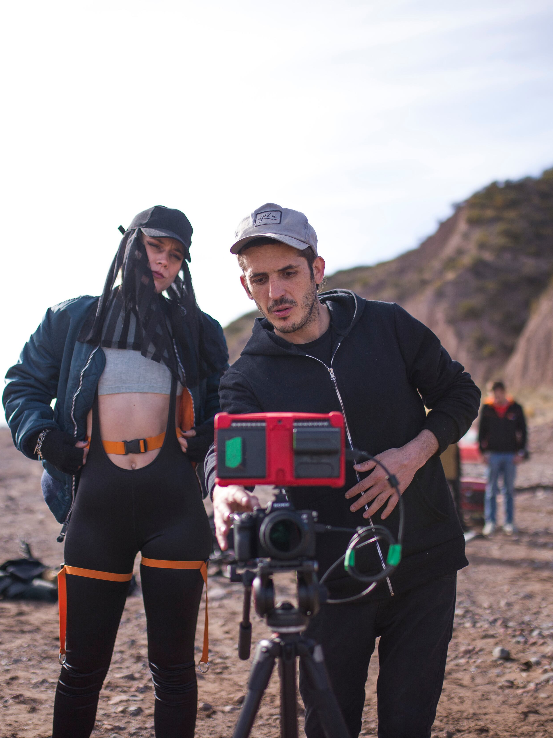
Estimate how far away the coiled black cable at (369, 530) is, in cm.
163.3
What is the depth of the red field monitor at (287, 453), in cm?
155.9
